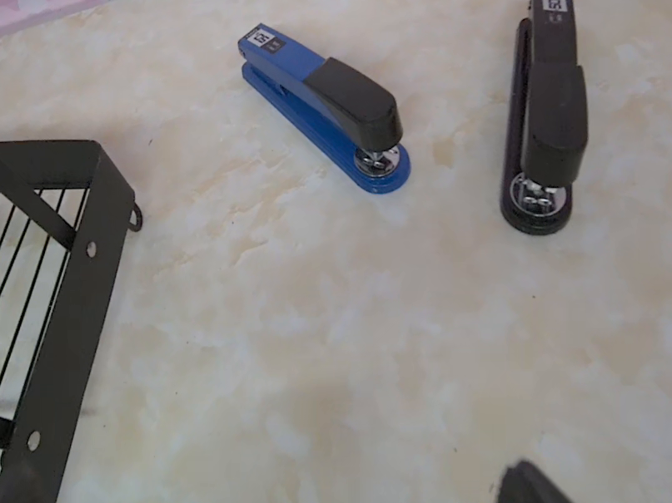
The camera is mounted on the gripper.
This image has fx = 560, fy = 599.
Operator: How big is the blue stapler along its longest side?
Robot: 5.7in
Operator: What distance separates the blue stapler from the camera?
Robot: 13.1in
